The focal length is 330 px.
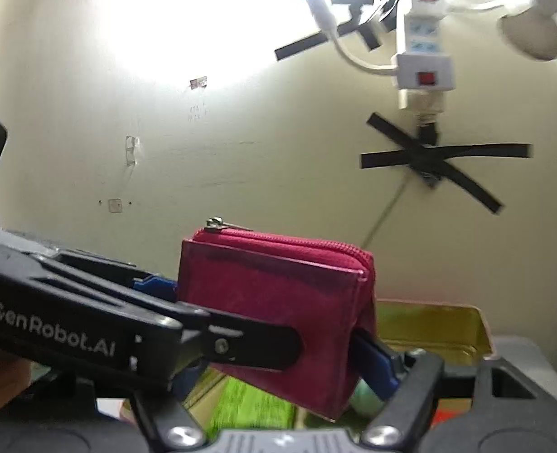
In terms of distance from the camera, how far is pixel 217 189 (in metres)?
0.466

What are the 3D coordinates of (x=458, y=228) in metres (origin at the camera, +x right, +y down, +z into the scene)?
(0.230, -0.001, 0.380)

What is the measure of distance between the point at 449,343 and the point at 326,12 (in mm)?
440

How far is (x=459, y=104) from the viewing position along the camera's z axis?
1.148 feet

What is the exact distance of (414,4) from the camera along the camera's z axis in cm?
28.1

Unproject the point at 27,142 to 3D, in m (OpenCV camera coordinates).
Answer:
(-0.572, -0.205, 0.583)

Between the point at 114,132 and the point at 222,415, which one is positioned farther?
the point at 114,132

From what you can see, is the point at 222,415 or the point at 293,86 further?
the point at 293,86

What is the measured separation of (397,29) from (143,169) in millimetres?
422

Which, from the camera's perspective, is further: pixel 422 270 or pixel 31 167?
pixel 31 167

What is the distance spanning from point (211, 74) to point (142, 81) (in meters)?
0.128

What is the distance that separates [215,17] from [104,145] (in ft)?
0.937

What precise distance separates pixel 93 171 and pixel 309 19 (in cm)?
44.2

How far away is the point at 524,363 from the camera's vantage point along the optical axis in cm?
32.0

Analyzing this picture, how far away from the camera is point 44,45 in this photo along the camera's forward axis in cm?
51.9

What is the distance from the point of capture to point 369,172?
0.401 metres

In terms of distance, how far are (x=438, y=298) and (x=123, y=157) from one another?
530mm

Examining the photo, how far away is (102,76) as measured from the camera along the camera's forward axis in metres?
0.488

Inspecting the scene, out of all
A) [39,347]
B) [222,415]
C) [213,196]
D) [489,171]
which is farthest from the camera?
[213,196]

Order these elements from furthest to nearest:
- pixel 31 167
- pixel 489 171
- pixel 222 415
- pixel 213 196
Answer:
pixel 31 167
pixel 213 196
pixel 489 171
pixel 222 415

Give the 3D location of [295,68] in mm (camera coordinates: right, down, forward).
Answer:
(23, -207, 400)

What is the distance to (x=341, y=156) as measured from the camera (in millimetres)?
407

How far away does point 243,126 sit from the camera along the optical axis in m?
0.437
